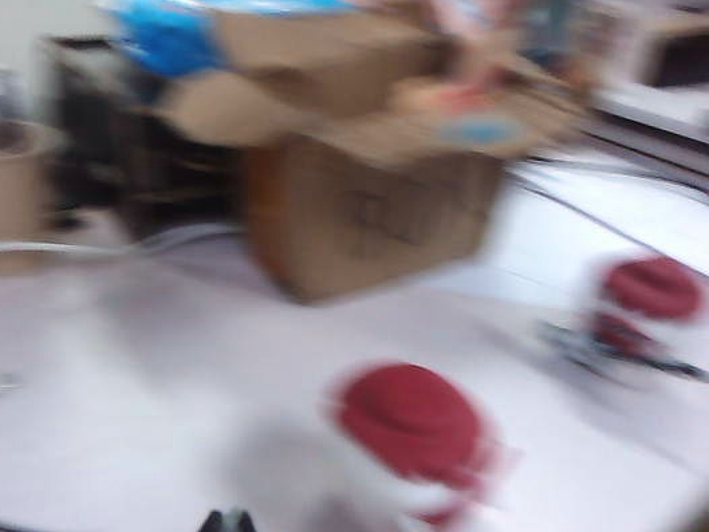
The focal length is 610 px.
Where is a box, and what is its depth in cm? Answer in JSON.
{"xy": [388, 221], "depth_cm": 41.8}
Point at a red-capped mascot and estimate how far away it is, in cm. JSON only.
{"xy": [408, 434], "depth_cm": 23.3}
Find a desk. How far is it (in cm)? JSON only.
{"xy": [121, 409], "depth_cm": 32.9}
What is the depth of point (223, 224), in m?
0.498
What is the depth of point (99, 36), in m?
0.606
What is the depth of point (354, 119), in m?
0.479
